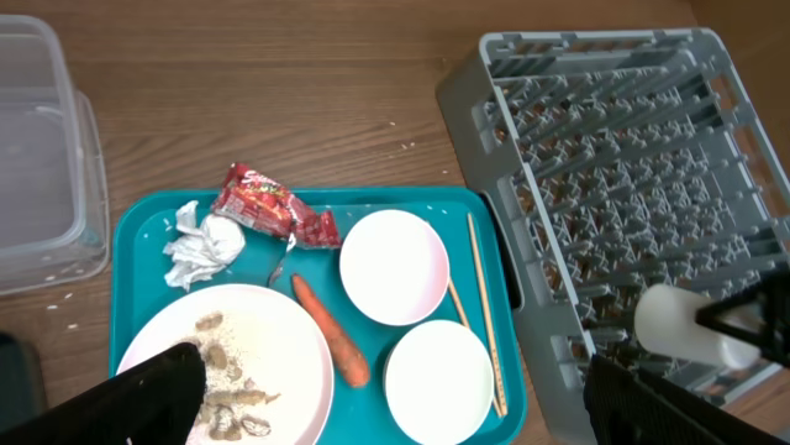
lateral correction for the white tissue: left
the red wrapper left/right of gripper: left
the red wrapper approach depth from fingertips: 0.298 meters
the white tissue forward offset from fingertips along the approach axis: 0.254 meters
